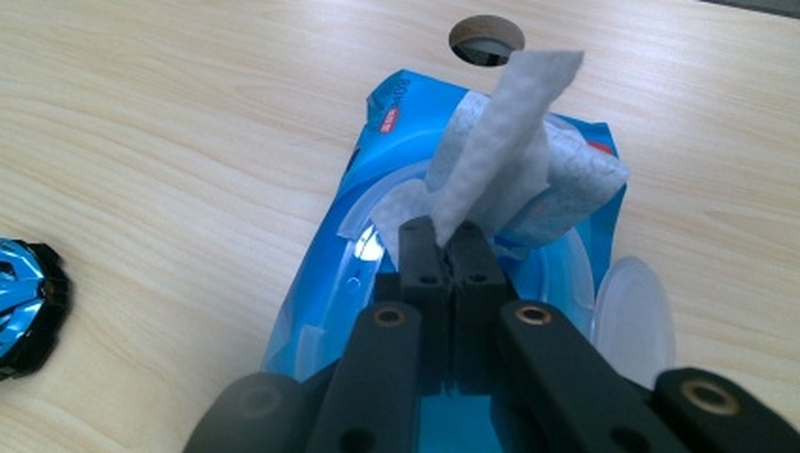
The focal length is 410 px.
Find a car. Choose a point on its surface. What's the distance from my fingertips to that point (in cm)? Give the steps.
Where the fingertips would meet: at (431, 257), depth ≈ 11.2 cm
Car: at (34, 284), depth ≈ 18.5 cm
Forward = object depth - fingertip depth = 18.5 - 11.2 = 7.3 cm
Right of the fingertips ≈ -17.4 cm
Down from the fingertips ≈ 1.8 cm
Total distance = √(forward² + right² + down²) = √(7.3² + (-17.4)² + 1.8²) = 19.0 cm
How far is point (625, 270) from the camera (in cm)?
19.0
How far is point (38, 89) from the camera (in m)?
0.265
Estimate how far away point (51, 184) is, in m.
0.231
